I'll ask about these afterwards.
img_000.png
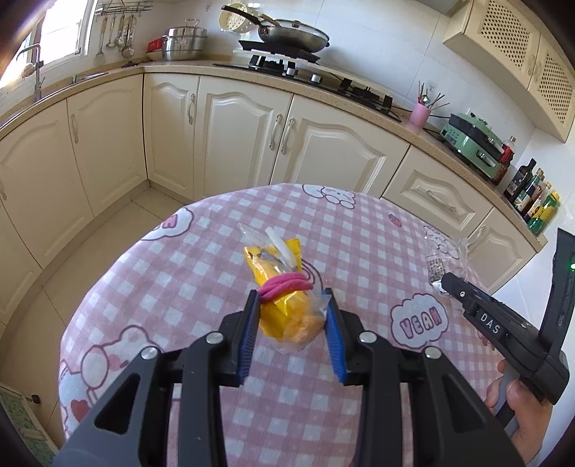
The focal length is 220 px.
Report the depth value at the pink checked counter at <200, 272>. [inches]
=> The pink checked counter at <200, 272> sits about 6.8 inches away.
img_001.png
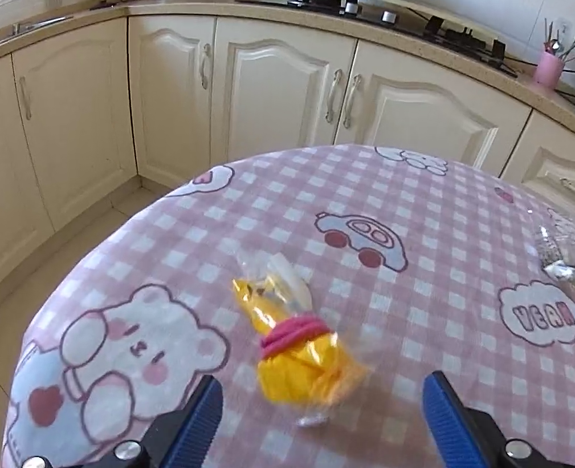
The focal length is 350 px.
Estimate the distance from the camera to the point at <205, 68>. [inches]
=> Around 37.0 inches.
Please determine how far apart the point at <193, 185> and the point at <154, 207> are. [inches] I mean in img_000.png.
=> Somewhere around 12.4 inches.
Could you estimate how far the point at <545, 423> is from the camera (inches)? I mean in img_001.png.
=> Estimated at 5.4 inches.
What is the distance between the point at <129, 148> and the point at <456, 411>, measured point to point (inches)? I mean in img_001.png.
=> About 56.3 inches.
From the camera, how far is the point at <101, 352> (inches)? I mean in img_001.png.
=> Close to 5.9 inches.
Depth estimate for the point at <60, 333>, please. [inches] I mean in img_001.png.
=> That's 6.0 inches.
